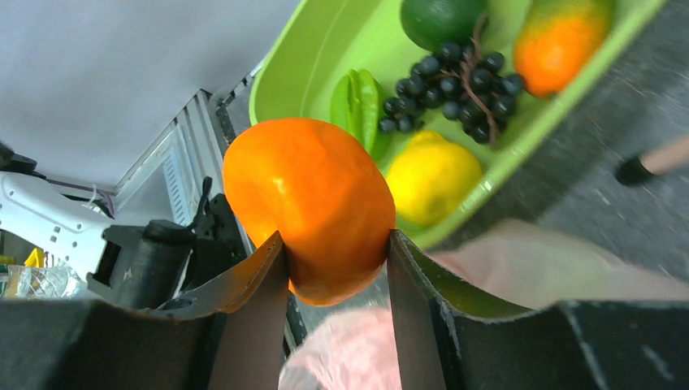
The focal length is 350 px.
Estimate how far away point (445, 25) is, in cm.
29.5
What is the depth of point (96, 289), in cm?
33.5
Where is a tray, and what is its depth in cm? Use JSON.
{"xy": [343, 36], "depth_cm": 40.2}
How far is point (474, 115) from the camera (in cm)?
27.6
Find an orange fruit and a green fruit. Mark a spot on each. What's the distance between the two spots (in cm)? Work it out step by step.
Orange fruit: at (305, 184), depth: about 12.2 cm
Green fruit: at (439, 20), depth: about 29.6 cm
Difference in the image plane: about 17.3 cm
Depth difference = 29.6 - 12.2 = 17.4 cm
Distance = sqrt(difference in the image plane^2 + depth difference^2) = sqrt(17.3^2 + 17.4^2) = 24.5 cm
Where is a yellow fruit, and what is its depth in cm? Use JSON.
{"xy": [434, 174], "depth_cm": 25.9}
